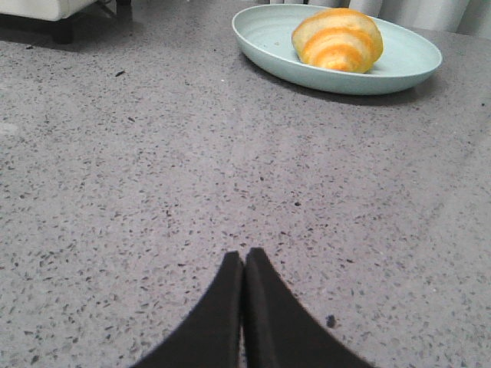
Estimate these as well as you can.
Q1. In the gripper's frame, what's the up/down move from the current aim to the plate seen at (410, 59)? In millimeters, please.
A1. 47 millimeters up.

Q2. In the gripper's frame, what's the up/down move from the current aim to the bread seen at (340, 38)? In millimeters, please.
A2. 67 millimeters up.

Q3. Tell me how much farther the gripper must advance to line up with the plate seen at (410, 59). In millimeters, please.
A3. Roughly 304 millimeters.

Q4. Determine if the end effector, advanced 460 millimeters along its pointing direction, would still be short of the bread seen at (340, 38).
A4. Nope.

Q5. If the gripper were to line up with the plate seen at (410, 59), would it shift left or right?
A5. Right.

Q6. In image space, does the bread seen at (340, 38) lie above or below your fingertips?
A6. Above.

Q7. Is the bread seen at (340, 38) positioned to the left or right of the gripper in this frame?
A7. Right.

